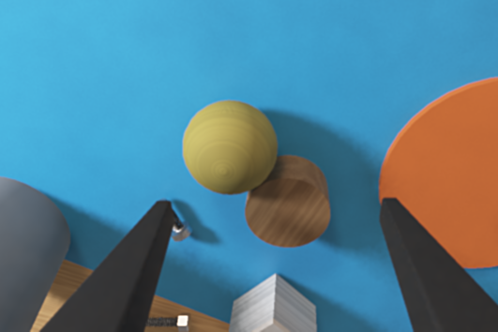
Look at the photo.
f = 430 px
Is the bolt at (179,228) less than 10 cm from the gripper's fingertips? Yep.
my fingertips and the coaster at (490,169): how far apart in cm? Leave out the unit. 10.6
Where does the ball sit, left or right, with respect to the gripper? left
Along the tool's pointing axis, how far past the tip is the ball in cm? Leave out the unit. 0.9
